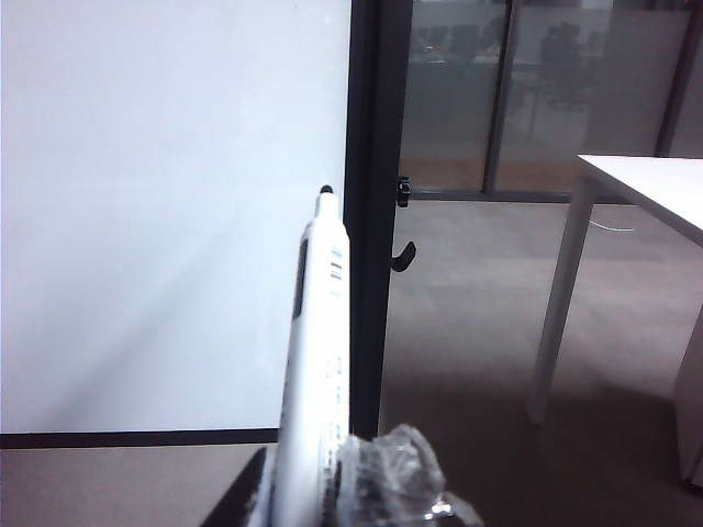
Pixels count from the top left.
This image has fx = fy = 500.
**How do point (494, 49) and point (572, 482) compare, which is closer to the camera? Answer in JSON.**
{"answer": "point (572, 482)"}

**How do point (648, 314) and point (469, 153) compare, which is closer to the camera? Answer in JSON.**
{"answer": "point (648, 314)"}

**How do point (310, 150) and point (7, 480) compare, which is closer to the camera? Answer in JSON.**
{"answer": "point (310, 150)"}

**Along the viewing direction, how far away is point (631, 424)? In feet, please. Answer in JSON.**
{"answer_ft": 4.5}

